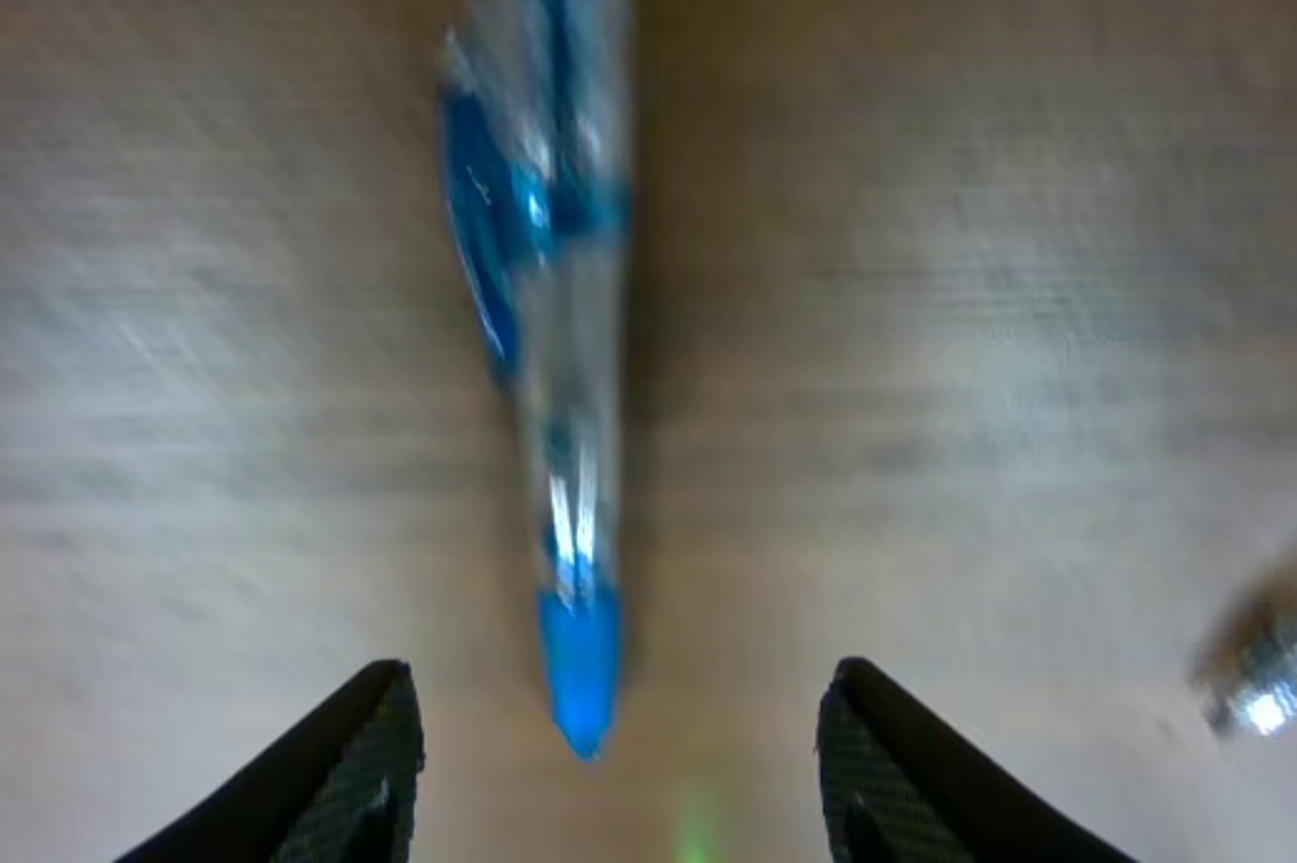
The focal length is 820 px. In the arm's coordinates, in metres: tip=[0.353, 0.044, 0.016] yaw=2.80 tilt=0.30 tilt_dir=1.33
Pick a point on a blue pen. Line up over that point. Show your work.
Blue pen: pixel (535, 94)
Going straight down, the gripper lands at: (623, 570)
Gap right in the picture ≈ -0.007 m
Gap up in the picture ≈ 0.063 m
Picture right, in the arm's axes = (cos(yaw), sin(yaw)) = (cos(2.80), sin(2.80)) = (-0.942, 0.335)
Picture up, in the arm's axes = (-sin(yaw), cos(yaw)) = (-0.335, -0.942)
Move = gap right × picture right + gap up × picture up = -0.007 × (-0.942, 0.335) + 0.063 × (-0.335, -0.942) = (-0.015, -0.062) m
Target = tip + move = (0.353, 0.044) + (-0.015, -0.062) = (0.338, -0.018) m
Distance to move = √((-0.015)² + (-0.062)²) = 0.064 m
Lined up to begin with (within 0.02 m)? 0.064 ≥ 0.02, so no
